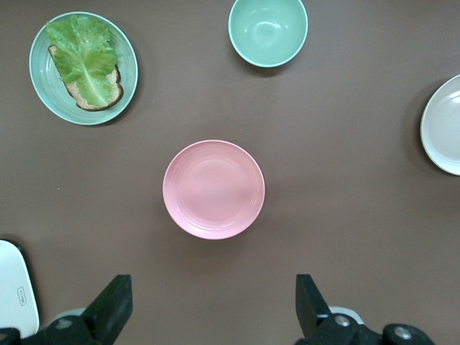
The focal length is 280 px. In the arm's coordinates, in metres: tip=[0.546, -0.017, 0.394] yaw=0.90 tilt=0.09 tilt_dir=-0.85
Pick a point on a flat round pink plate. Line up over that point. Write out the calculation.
Flat round pink plate: pixel (213, 188)
Going straight down, the gripper lands at: (230, 171)
Offset right in the picture ≈ -0.035 m
Offset up in the picture ≈ -0.035 m
Picture right, in the arm's axes = (cos(yaw), sin(yaw)) = (cos(0.90), sin(0.90)) = (0.622, 0.783)
Picture up, in the arm's axes = (-sin(yaw), cos(yaw)) = (-0.783, 0.622)
Move = offset right * picture right + offset up * picture up = -0.035 * (0.622, 0.783) + (-0.035) * (-0.783, 0.622) = (0.006, -0.049) m
Target = tip + move = (0.546, -0.017) + (0.006, -0.049) = (0.552, -0.066) m
Length of the move = sqrt(0.006^2 + (-0.049)^2) = 0.049 m
Lined up before the move (within 0.02 m)? 0.049 >= 0.02, so no
